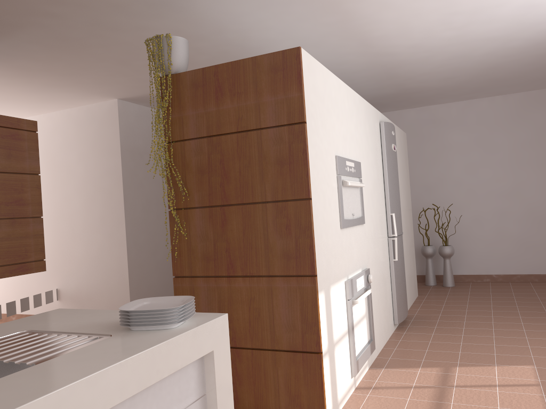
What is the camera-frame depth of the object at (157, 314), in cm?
157.1
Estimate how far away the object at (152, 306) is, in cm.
157.1
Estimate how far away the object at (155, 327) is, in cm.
157.1
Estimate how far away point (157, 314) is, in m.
1.561
